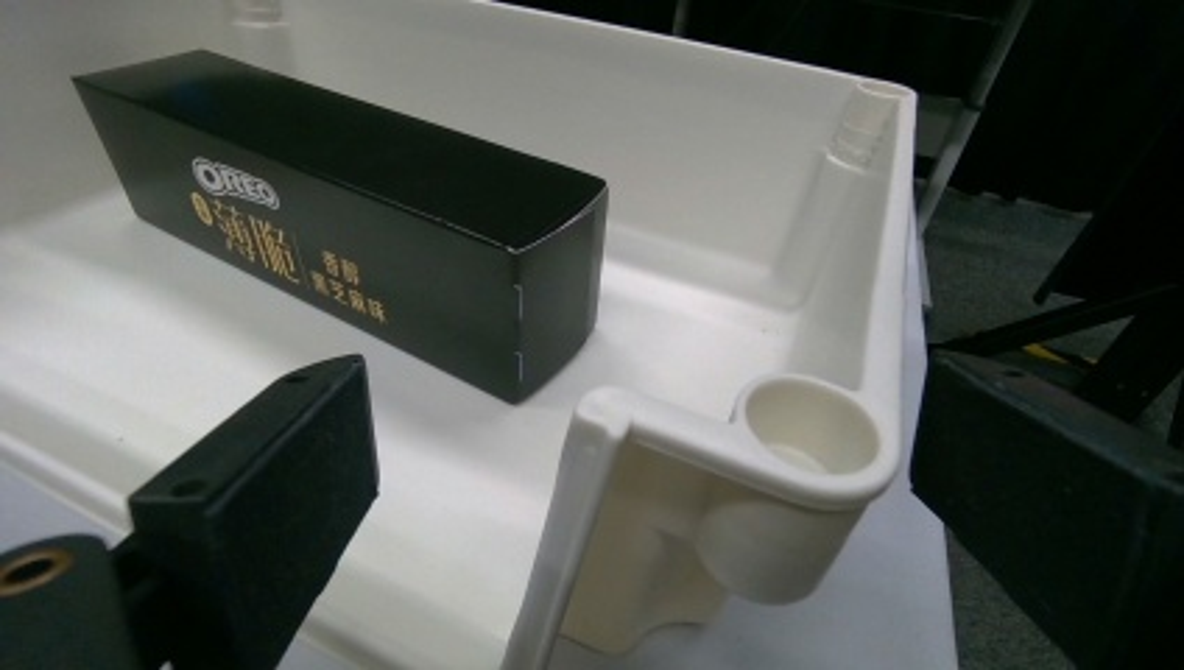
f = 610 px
Grasp planning: width of the long black box @ [420, 230]?
(A) 14.1 centimeters
(B) 6.7 centimeters
(C) 3.2 centimeters
(D) 1.5 centimeters
(B)
Along the viewing direction, how far away is the long black box @ [420, 230]?
(A) 9.9 centimeters
(B) 15.7 centimeters
(B)
